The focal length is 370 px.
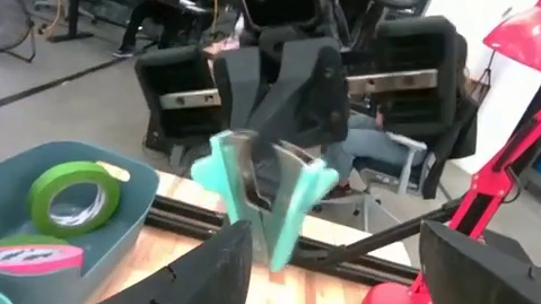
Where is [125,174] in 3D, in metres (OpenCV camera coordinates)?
(-0.233, 0.038, 0.615)

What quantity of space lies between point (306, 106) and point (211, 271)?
0.143 meters

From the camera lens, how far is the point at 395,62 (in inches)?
8.01

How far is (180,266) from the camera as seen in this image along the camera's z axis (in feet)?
0.247

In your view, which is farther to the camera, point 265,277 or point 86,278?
point 265,277

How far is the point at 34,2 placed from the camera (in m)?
4.128

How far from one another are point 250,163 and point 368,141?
68.56 inches

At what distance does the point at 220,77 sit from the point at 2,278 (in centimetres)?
31.8

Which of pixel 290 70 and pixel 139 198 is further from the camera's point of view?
pixel 139 198

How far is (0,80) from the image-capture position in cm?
286.6

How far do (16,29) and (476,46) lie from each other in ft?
13.688

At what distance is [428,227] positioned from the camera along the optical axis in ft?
0.314

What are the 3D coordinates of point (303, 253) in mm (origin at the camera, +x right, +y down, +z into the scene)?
(61, 190, 671)

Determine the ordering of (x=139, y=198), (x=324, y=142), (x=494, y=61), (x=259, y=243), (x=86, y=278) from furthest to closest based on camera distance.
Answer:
(x=494, y=61) → (x=139, y=198) → (x=86, y=278) → (x=324, y=142) → (x=259, y=243)

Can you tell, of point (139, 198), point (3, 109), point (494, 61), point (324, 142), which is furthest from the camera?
point (494, 61)

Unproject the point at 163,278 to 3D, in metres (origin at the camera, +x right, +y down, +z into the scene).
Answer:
(-0.020, 0.024, 0.070)

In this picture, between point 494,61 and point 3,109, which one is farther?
point 494,61

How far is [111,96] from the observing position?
10.345 feet

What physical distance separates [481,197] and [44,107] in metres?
2.890

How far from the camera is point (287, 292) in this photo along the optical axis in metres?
0.604

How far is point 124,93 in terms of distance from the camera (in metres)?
3.306

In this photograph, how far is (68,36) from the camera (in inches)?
158.38

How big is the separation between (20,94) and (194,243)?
272.9 cm
